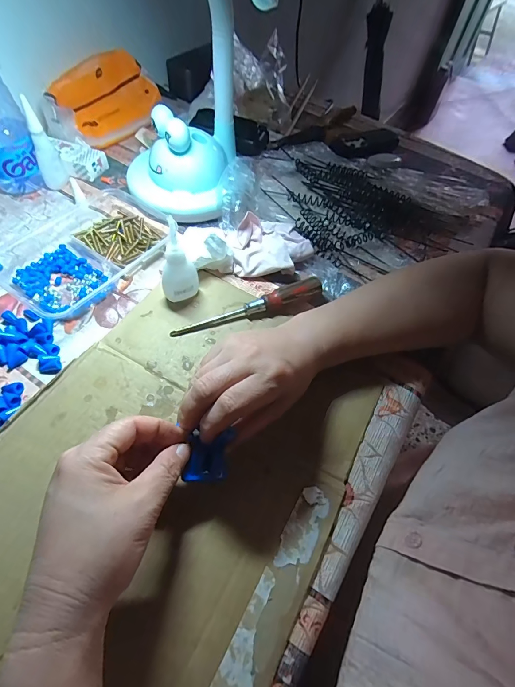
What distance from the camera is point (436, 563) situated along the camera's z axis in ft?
0.720

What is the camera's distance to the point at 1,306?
0.338 metres

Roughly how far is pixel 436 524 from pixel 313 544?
0.278ft

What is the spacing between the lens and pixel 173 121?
368mm

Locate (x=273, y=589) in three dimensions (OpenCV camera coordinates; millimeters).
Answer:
(11, 164, 233)

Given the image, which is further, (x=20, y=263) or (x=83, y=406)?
(x=20, y=263)

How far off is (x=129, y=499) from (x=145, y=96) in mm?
592

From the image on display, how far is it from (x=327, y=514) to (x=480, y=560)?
0.096m

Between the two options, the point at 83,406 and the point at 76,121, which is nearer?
the point at 83,406

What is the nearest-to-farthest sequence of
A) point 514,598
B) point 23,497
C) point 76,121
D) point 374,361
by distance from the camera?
1. point 514,598
2. point 23,497
3. point 374,361
4. point 76,121

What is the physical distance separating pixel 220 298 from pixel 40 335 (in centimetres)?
17.0

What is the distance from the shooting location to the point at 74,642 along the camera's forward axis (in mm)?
154

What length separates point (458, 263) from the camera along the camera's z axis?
32.7 centimetres

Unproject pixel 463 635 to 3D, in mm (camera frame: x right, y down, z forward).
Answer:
(103, 145, 174)

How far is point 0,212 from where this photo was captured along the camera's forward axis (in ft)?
1.381

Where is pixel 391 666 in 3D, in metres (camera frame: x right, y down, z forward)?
(0.070, 0.168, 0.182)

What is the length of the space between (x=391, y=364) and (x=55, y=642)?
0.308m

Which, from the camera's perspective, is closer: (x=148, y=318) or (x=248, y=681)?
(x=248, y=681)

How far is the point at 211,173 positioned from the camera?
0.412 m

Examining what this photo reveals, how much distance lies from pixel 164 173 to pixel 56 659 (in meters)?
0.418

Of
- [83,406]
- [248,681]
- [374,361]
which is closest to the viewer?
[248,681]

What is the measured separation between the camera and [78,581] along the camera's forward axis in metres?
0.161

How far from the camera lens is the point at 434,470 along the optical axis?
0.262 metres
